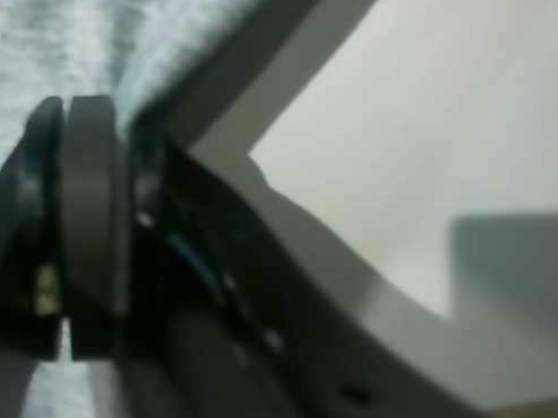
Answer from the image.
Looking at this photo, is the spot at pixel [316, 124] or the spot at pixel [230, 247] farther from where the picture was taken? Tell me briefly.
That would be the spot at pixel [316, 124].
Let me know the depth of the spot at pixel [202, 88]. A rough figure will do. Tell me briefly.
102 millimetres from the camera.
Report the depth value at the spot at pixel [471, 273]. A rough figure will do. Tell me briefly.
I'd say 105 millimetres.
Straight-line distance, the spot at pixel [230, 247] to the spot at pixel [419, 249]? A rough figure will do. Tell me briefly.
~38 millimetres
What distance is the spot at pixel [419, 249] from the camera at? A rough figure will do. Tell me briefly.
I'd estimate 106 millimetres.
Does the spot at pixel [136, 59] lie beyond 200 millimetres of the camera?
nope
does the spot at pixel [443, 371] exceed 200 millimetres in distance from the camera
nope
